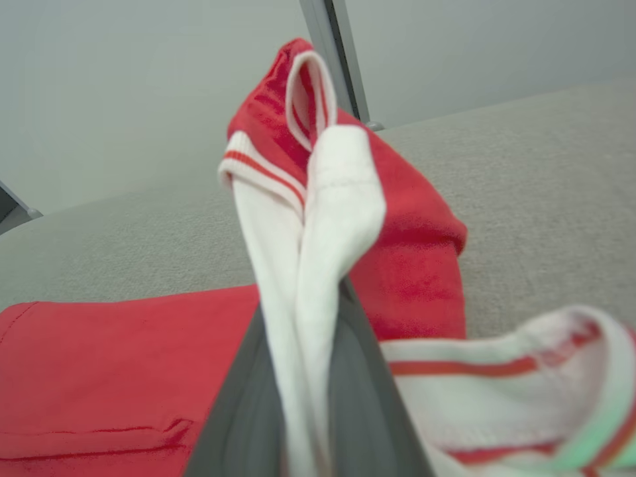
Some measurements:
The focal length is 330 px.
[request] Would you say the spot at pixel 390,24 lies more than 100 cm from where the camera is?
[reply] no
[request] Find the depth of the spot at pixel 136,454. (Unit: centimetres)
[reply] I'd estimate 14.4 cm.
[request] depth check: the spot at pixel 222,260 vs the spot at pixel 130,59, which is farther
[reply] The spot at pixel 130,59.
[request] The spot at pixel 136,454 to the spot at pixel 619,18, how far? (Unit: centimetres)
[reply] About 73.7 cm, straight-line.
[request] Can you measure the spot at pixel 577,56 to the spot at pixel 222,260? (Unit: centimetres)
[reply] I get 61.5 cm.
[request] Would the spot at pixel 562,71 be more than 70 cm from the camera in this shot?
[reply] no
